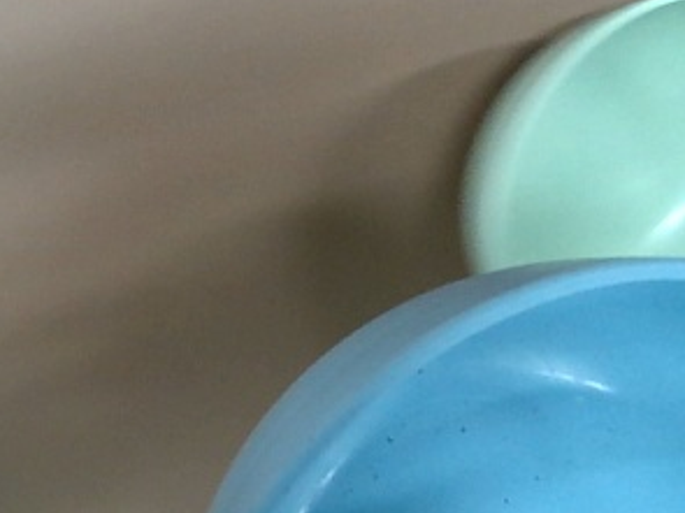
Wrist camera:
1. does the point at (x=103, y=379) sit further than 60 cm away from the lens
No.
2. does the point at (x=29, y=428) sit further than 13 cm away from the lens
Yes.
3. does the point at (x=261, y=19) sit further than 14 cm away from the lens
Yes.
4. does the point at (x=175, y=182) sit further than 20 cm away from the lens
Yes.
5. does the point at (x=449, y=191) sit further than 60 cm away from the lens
No.
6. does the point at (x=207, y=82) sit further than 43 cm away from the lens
No.
